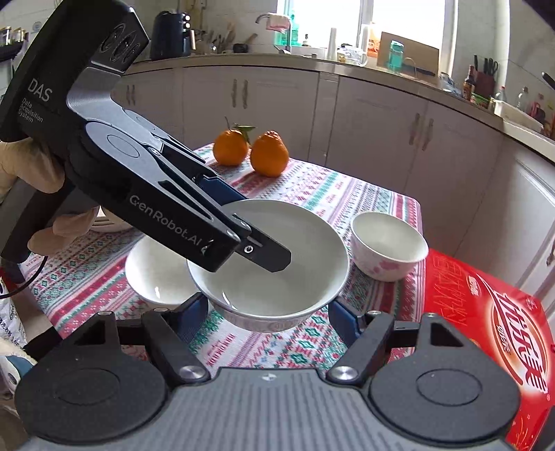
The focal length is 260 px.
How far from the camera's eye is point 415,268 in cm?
33.8

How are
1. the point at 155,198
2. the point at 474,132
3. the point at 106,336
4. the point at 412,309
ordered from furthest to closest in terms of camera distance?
the point at 474,132
the point at 412,309
the point at 155,198
the point at 106,336

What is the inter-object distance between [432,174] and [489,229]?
14.36 inches

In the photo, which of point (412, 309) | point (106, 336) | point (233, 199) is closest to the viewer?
point (106, 336)

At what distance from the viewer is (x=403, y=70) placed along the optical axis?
39.69 inches

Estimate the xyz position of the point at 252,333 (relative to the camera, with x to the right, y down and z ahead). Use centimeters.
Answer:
(-1.6, 9.4, 24.3)

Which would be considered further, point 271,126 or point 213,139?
point 213,139

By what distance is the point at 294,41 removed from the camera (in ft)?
4.07

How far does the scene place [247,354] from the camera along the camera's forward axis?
0.22 m

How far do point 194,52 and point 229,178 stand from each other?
4.062 ft

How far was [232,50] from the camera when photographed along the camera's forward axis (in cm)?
136.8

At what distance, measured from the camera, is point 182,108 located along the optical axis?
126.3 centimetres

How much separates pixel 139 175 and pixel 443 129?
1.12 meters

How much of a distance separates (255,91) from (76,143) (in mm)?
1177

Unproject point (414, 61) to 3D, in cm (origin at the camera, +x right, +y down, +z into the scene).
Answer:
(78.2, -94.4, 97.5)

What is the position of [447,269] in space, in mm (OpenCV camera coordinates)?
(298, 52, 354)

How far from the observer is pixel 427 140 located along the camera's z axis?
860 mm

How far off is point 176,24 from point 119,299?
1.52m

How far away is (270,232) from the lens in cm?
19.5

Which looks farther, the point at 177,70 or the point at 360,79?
the point at 177,70

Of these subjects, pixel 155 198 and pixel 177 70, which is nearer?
pixel 155 198

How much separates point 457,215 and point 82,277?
1304mm

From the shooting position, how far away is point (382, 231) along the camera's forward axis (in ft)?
1.14
